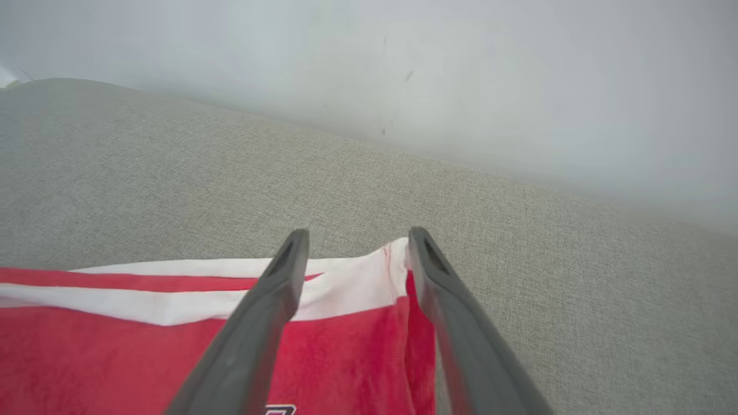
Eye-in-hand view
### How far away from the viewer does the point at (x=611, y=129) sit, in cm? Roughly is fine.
31 centimetres

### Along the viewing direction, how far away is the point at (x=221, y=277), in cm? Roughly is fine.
19 centimetres

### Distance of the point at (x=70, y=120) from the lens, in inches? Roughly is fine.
12 inches

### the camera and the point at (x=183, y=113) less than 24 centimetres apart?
No

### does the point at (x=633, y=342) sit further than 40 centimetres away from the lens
No

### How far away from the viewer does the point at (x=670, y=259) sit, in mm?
202 millimetres

